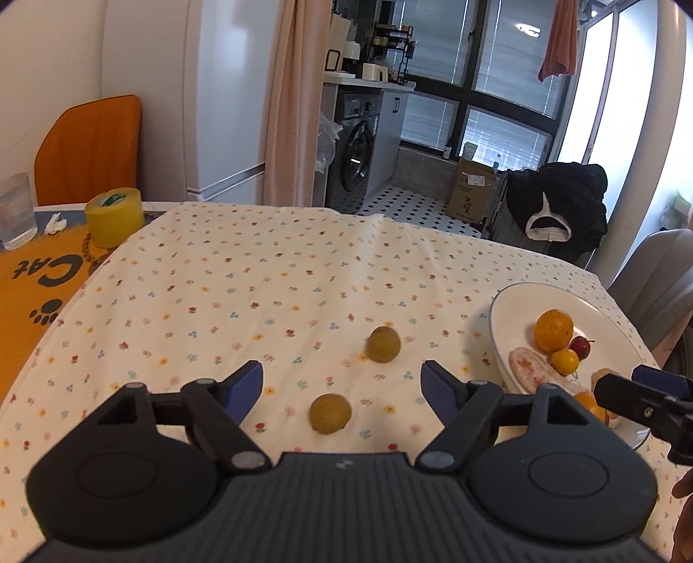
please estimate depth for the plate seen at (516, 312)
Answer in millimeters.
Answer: That's 283 mm.
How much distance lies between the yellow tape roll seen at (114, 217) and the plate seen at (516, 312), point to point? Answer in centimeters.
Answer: ~45.3 cm
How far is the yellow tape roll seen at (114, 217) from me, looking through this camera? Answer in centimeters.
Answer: Estimated at 30.4 cm.
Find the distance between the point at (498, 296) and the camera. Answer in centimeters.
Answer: 27.3 cm.
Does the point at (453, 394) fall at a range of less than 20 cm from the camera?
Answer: Yep.
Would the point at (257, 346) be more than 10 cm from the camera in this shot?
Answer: Yep.
